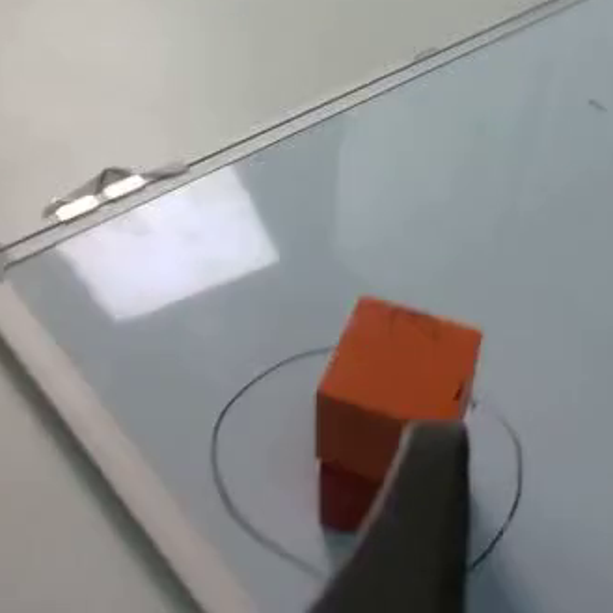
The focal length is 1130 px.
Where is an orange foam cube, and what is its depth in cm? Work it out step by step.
Pixel: (401, 366)
Opposite edges: (368, 477), (418, 311)
Span in the image = √((418 - 368)² + (477 - 311)²) = 173 px
Actual span ≈ 6.5 cm
Distance = focal length × actual span / span in the image = 1130 × 6.5 / 173 = 42.5 cm
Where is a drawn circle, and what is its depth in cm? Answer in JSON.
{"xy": [265, 472], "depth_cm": 48.5}
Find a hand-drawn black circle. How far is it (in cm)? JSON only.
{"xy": [231, 505], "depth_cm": 47.2}
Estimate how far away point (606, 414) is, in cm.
52.2
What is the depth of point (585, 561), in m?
0.47
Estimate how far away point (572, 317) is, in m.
0.56
